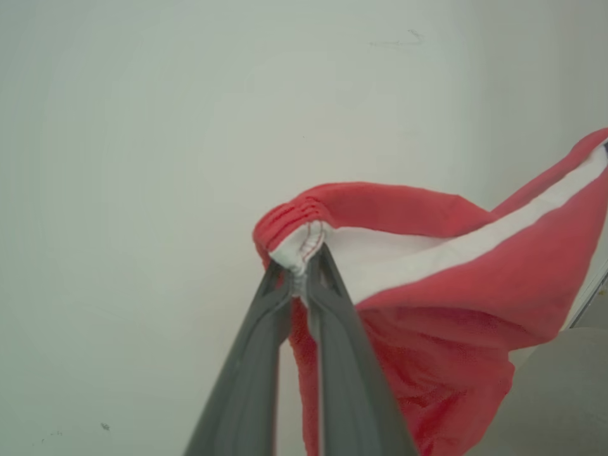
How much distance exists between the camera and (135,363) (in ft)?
0.846

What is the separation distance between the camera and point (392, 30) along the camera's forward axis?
1.243ft

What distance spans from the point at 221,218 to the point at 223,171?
0.159 ft

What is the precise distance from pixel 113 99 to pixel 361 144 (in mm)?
252

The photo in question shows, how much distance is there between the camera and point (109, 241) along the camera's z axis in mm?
251

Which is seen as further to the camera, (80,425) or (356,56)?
(356,56)

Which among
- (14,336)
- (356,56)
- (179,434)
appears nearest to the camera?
(14,336)

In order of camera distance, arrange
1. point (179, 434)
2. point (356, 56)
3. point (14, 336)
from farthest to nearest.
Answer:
1. point (356, 56)
2. point (179, 434)
3. point (14, 336)

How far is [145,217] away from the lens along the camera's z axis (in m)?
0.270

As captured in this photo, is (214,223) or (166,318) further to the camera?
(214,223)

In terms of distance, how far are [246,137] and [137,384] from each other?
0.825 ft

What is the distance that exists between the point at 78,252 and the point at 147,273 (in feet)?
0.181

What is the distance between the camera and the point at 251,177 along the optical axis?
12.46 inches

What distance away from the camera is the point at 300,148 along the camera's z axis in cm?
32.2

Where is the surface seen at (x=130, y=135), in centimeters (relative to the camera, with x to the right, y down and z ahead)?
(-14.9, -8.0, 25.7)

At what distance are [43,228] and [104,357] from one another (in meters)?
0.116

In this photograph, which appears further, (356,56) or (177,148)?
(356,56)

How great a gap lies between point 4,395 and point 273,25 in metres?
0.389

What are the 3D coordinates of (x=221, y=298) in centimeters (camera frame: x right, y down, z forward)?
(-8.3, 7.1, 30.0)

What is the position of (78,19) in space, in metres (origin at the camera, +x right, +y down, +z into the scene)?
(-0.169, -0.157, 0.220)

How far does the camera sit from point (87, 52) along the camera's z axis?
0.726 feet

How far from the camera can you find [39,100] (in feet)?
0.724

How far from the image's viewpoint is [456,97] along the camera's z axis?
0.470m
